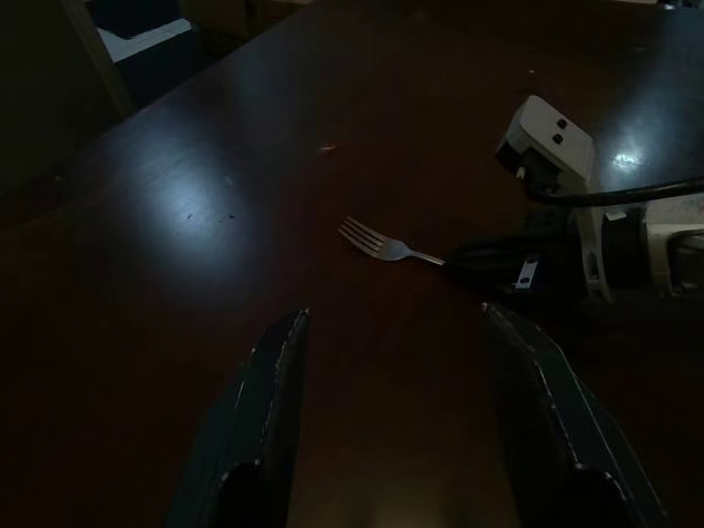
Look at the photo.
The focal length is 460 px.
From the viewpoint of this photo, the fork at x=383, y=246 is 345 millimeters away.
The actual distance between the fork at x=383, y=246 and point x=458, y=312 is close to 78 millimeters.
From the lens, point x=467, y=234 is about 344 millimeters away.
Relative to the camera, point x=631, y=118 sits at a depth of 452 millimeters.
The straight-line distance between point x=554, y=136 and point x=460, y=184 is 141 millimeters.
